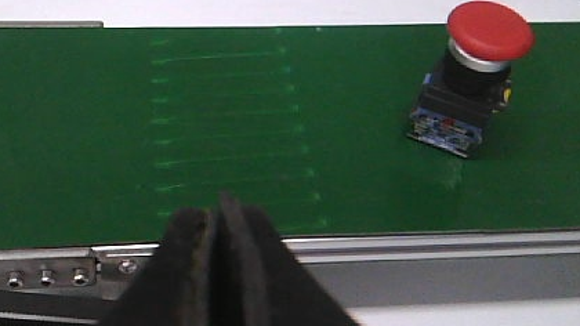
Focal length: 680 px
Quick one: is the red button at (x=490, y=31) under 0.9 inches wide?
nope
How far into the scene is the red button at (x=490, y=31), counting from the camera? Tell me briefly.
Depth: 12.6 inches.
